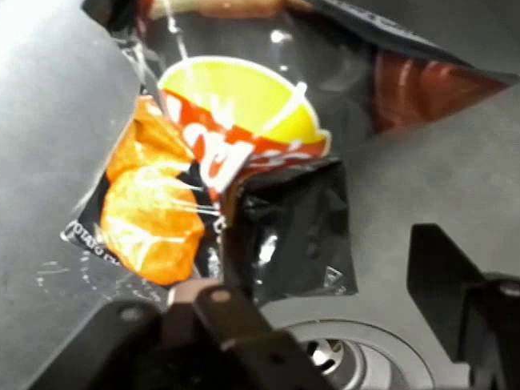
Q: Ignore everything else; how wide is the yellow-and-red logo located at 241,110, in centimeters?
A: Approx. 3.5 centimeters
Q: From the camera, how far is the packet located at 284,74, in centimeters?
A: Approx. 15.4 centimeters
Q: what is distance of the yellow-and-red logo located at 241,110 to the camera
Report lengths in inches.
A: Approx. 6.1 inches
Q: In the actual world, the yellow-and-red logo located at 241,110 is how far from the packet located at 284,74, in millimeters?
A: Approx. 15 millimeters
